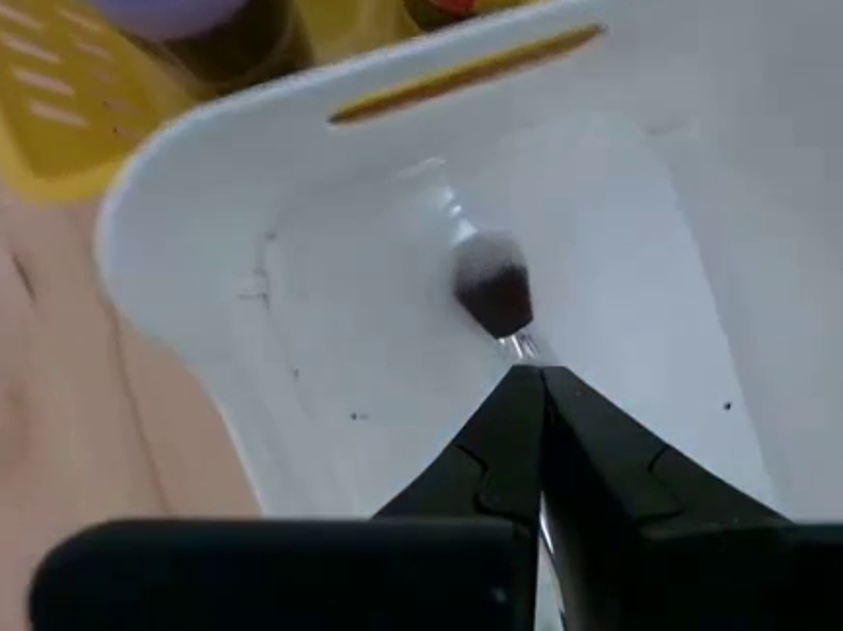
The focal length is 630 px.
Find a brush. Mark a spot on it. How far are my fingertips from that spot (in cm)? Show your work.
Where the fingertips would meet: at (542, 390), depth ≈ 10.9 cm
Brush: at (491, 269), depth ≈ 18.1 cm
Ahead = object depth − fingertip depth = 18.1 − 10.9 = 7.2 cm
Right of the fingertips ≈ -0.8 cm
Down from the fingertips ≈ -2.2 cm
Straight-line distance = √(ahead² + right² + down²) = √(7.2² + (-0.8)² + (-2.2)²) = 7.6 cm
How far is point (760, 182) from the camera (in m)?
0.153
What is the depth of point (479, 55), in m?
0.111
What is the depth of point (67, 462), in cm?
17.0
